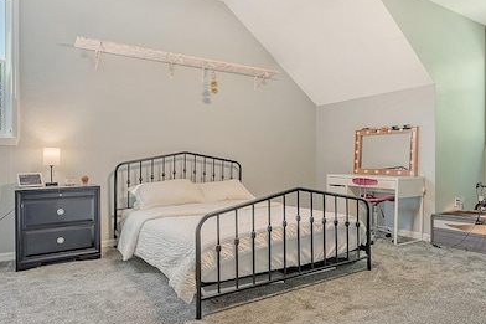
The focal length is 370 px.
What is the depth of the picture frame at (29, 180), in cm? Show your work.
Endpoints: (17, 180), (43, 179)
Actual span ≈ 24.6 cm
Span in the image = √((43 - 17)² + (180 - 179)²) = 26 px
Depth = focal length × actual span / span in the image = 370 × 24.6 / 26 = 350.1 cm
